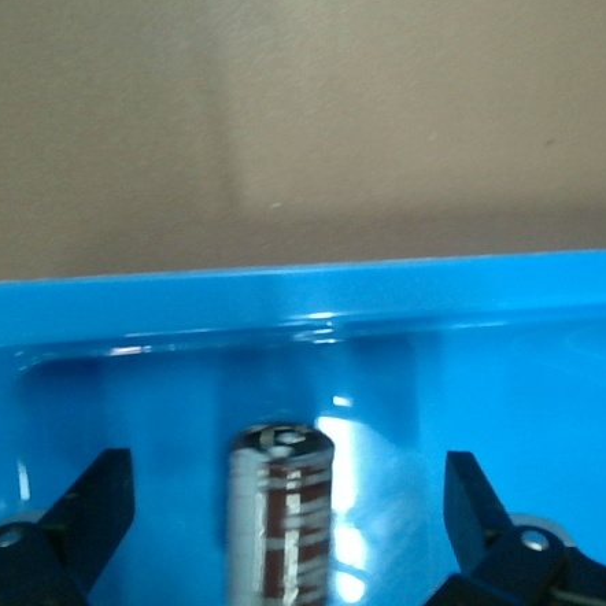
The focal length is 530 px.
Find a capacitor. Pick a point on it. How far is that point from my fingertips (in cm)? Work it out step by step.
Where the fingertips would meet: pixel (287, 483), depth ~ 16.4 cm
Capacitor: pixel (281, 461), depth ~ 13.2 cm
Forward = object depth - fingertip depth = 13.2 - 16.4 = -3.2 cm
Right of the fingertips ~ 0.1 cm
Down from the fingertips ~ -1.8 cm
Total distance = sqrt(forward**2 + right**2 + down**2) = sqrt((-3.2)**2 + 0.1**2 + (-1.8)**2) = 3.7 cm
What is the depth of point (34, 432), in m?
0.146
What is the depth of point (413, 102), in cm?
16.0
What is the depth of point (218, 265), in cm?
15.4
